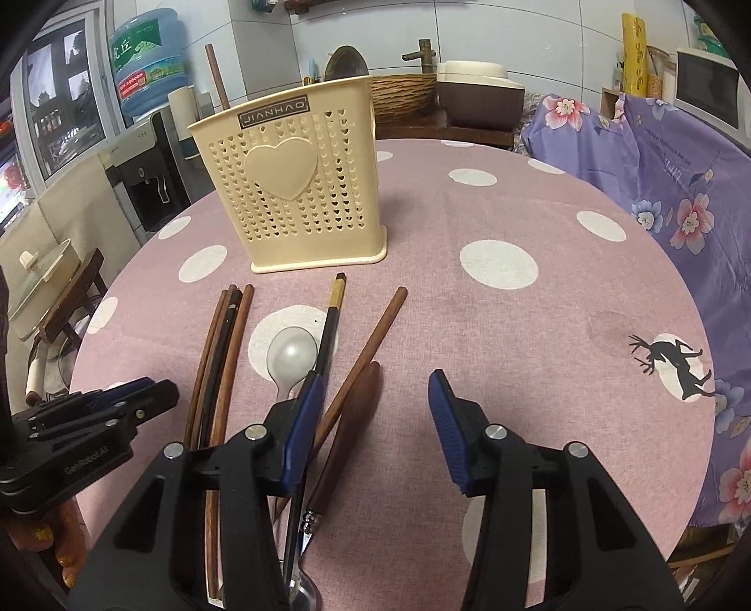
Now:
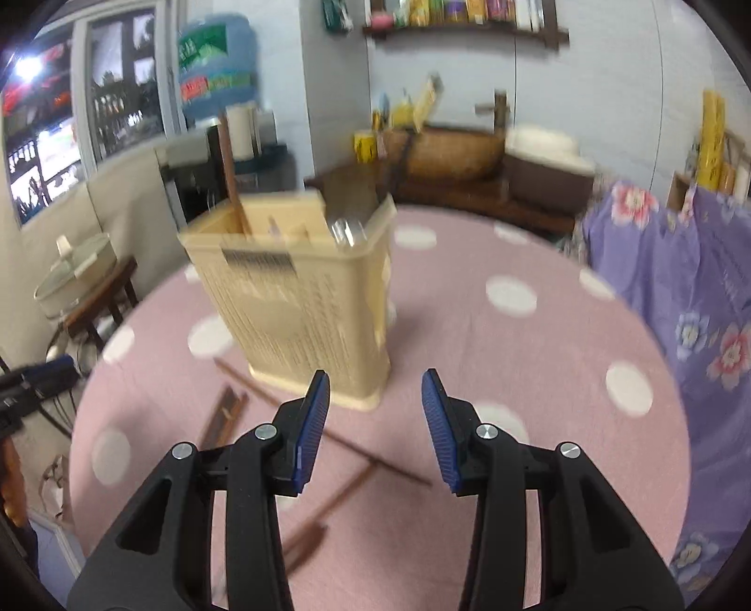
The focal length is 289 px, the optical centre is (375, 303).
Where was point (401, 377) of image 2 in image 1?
[399, 235]
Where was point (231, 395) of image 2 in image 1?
[236, 292]
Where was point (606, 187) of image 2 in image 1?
[537, 104]
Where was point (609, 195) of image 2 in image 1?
[540, 106]
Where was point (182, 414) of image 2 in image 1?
[184, 330]
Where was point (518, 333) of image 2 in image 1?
[489, 197]
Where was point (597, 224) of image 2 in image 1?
[534, 133]
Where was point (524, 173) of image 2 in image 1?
[459, 97]
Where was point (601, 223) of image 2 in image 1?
[538, 131]
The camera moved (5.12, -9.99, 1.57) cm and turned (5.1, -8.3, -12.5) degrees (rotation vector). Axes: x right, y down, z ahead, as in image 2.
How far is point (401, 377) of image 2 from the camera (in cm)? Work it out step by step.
Same point in image 1: (399, 235)
Lens distortion: small
Corrected for the turn = (399, 235) rotated by (-5.1, 8.3, 12.5) degrees = (453, 272)
Parallax in y = 272 - 377 = -105 px
Pixels from centre = 272 - 303 = -31 px
Depth = (focal length × move down - pixels from centre × move ahead) / parallax = (289 × (-9.99) - (-31) × 1.57) / (-105) = (-2887.11 - (-48.67)) / (-105) = -2838.44 / (-105) = 27.0 cm
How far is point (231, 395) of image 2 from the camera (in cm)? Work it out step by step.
Same point in image 1: (236, 292)
Lens distortion: too large to triangulate
Depth ≈ 24.5 cm
